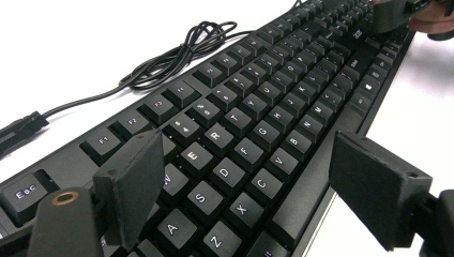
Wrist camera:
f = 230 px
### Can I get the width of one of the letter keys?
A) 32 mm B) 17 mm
B) 17 mm

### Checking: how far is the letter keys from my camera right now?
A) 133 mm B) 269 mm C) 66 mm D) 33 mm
A) 133 mm

